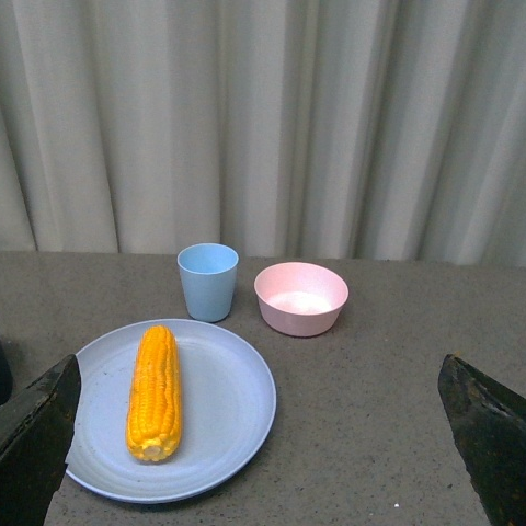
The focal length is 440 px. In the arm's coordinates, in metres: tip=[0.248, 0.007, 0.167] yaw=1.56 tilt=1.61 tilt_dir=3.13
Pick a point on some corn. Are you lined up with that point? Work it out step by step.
Corn: at (152, 433)
Where the gripper would land if lowered straight down: below the image
Offset right in the image: about -0.067 m
Offset up in the image: about 0.182 m
Image right, in the arm's axes = (cos(yaw), sin(yaw)) = (cos(1.56), sin(1.56)) = (0.011, 1.000)
Image up, in the arm's axes = (-sin(yaw), cos(yaw)) = (-1.000, 0.011)
Move = offset right * image right + offset up * image up = -0.067 * (0.011, 1.000) + 0.182 * (-1.000, 0.011) = (-0.183, -0.065) m
Target = tip + move = (0.248, 0.007) + (-0.183, -0.065) = (0.065, -0.058) m
Distance to move = sqrt((-0.183)^2 + (-0.065)^2) = 0.194 m
Lined up (within 0.02 m)? 0.194 >= 0.02, so no
